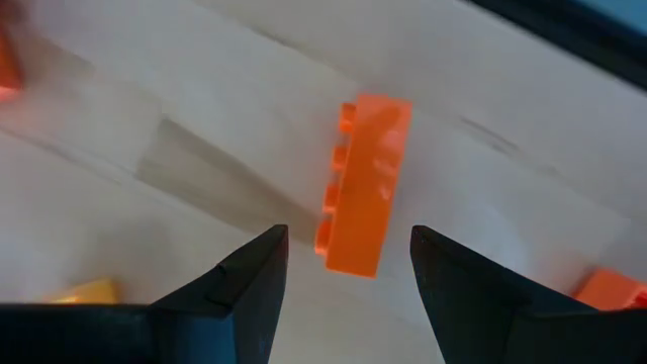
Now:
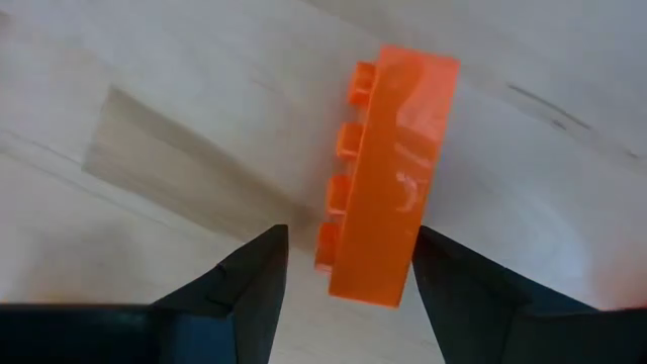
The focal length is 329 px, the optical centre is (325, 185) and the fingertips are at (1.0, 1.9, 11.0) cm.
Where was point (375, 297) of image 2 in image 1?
[360, 270]
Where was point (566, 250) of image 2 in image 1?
[507, 238]
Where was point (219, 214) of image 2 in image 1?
[238, 212]
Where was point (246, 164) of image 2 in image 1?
[260, 174]
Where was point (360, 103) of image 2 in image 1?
[347, 131]
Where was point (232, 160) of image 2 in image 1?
[249, 171]
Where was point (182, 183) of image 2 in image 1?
[211, 188]
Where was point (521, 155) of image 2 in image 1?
[469, 168]
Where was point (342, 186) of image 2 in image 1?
[333, 190]
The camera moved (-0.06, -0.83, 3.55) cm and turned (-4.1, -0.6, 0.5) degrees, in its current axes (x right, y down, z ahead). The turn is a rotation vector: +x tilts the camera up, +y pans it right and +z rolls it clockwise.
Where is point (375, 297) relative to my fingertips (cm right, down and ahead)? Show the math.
Match in image 1: (360, 270)
Lens distortion: small
Without the rotation = (360, 270) rotated by (4.1, 0.6, -0.5) degrees = (364, 245)
Shift in y = 245 - 297 = -52 px
Pixels from centre = 245 - 185 = 60 px
Depth = (focal length × move down - pixels from centre × move ahead) / shift = (329 × (-0.83) - 60 × 3.55) / (-52) = (-273.07 - 213) / (-52) = -486.07 / (-52) = 9.3 cm
Right of the camera = (x - centre x) × depth / focal length = (375 - 325) × 9.3 / 329 = 1.4 cm
Down from the camera = (y - centre y) × depth / focal length = (297 - 185) × 9.3 / 329 = 3.2 cm
Offset = (right, down, depth) - fingertips = (1.4, 3.2, 9.3) - (1.0, 1.9, 11.0) = (0.4, 1.3, -1.7) cm
Would closing now pinch that exact spot? yes
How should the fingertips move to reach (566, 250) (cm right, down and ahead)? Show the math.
Match in image 1: (507, 238)
Lens distortion: small
Without the rotation = (507, 238) rotated by (4.1, 0.6, -0.5) degrees = (510, 213)
Shift in x = 510 - 566 = -56 px
Pixels from centre = 510 - 325 = 185 px
Depth = (focal length × move right - pixels from centre × move ahead) / shift = (329 × (-0.06) - 185 × 3.55) / (-56) = (-19.74 - 656.75) / (-56) = -676.49 / (-56) = 12.1 cm
Right of the camera = (x - centre x) × depth / focal length = (566 - 325) × 12.1 / 329 = 8.9 cm
Down from the camera = (y - centre y) × depth / focal length = (250 - 185) × 12.1 / 329 = 2.4 cm
Offset = (right, down, depth) - fingertips = (8.9, 2.4, 12.1) - (1.0, 1.9, 11.0) = (7.9, 0.5, 1.1) cm
Would closing now pinch that exact spot? no
